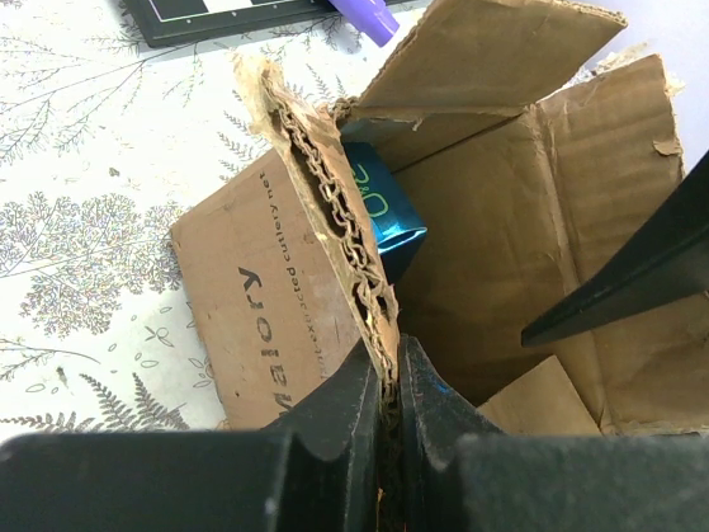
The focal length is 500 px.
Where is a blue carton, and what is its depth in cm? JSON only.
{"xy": [398, 226], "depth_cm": 19.2}
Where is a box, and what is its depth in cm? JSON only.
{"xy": [528, 191], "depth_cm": 22.7}
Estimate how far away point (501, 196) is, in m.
0.239
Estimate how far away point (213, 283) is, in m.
0.280
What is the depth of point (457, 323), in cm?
28.1
